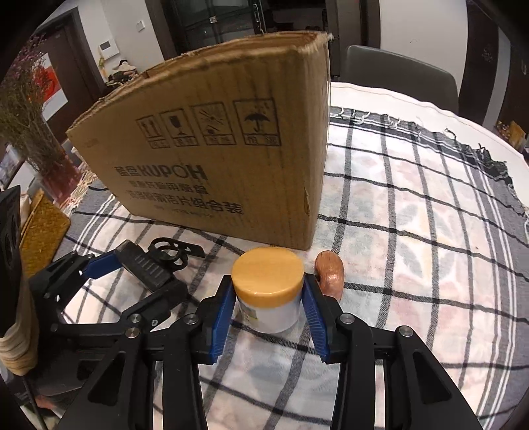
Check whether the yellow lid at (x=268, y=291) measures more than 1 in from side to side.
Yes.
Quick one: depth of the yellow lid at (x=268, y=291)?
9.8 cm.
